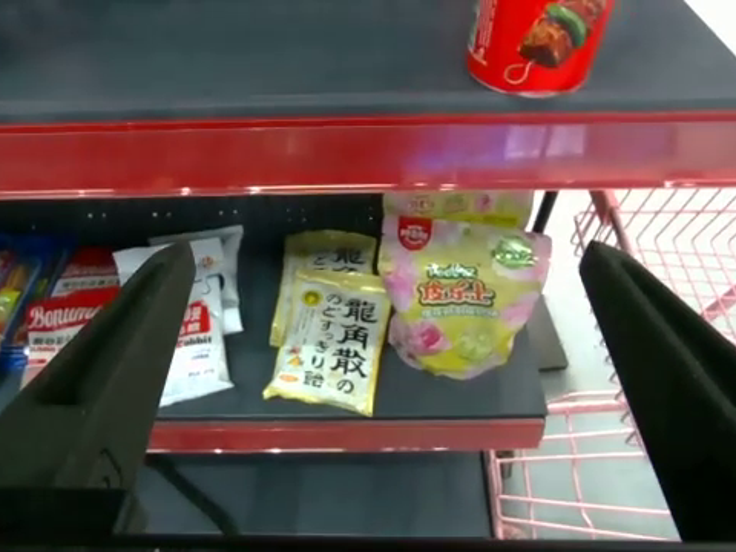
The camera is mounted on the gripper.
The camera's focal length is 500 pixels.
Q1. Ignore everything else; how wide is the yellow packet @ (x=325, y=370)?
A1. 11.9 centimetres

